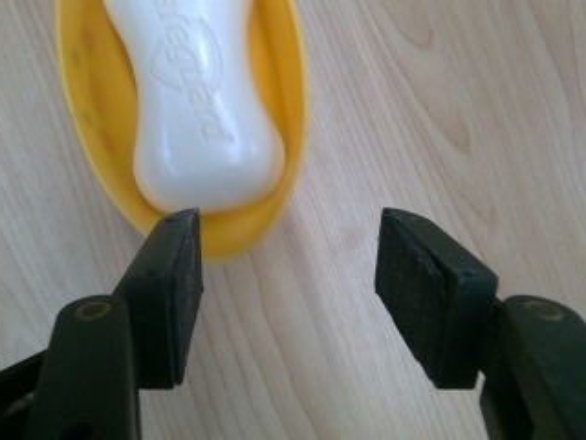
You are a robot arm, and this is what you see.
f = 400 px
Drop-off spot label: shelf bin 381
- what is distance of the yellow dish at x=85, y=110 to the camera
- 12.6 cm
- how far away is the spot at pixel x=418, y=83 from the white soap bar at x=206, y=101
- 10.4 cm
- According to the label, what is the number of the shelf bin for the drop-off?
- The shelf bin number is 381.
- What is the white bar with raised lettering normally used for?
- It is normally used for washing the hands and body.
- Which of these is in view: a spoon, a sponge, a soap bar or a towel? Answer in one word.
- Soap
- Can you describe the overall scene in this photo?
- A pair of dark gripper fingers is held open over a pale surface with a wood-grain pattern. Near the top left, a white bar with raised lettering rests in a yellow oval dish.
